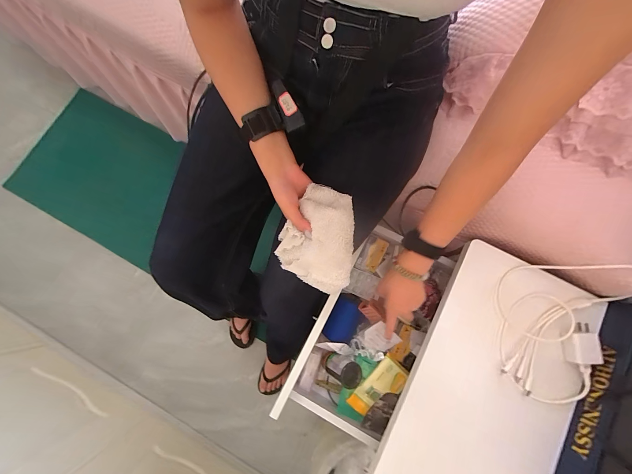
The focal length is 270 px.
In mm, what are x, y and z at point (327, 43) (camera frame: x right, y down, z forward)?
(15, -243, 334)

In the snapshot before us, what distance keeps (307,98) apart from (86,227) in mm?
1272

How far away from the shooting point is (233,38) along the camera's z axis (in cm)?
33.7

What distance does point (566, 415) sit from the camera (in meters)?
0.447

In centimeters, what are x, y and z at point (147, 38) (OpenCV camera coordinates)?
(-33.2, -39.3, 52.4)

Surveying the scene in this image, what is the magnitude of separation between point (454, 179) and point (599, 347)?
39.6 centimetres

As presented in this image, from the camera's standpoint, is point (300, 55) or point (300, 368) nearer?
point (300, 55)

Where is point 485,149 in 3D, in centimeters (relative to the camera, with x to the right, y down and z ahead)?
(20.1, -10.3, 31.4)

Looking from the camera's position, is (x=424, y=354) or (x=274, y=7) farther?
(x=424, y=354)

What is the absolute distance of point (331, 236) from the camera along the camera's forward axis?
1.168 feet

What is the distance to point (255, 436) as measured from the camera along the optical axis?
0.866 m

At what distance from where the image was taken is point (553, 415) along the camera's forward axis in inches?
17.70

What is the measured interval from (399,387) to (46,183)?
139.0cm

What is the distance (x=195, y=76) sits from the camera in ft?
1.840

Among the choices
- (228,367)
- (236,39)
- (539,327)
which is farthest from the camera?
(228,367)

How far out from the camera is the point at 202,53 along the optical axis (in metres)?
0.346

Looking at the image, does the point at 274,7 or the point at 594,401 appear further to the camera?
the point at 594,401

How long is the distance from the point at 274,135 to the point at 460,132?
1.083ft

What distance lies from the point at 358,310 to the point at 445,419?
0.754ft

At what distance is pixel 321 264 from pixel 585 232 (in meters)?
0.444

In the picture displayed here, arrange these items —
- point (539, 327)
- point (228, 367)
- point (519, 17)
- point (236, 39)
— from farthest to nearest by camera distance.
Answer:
point (228, 367), point (539, 327), point (519, 17), point (236, 39)

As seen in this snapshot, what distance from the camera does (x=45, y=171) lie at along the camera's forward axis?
3.351ft

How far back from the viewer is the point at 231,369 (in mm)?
938
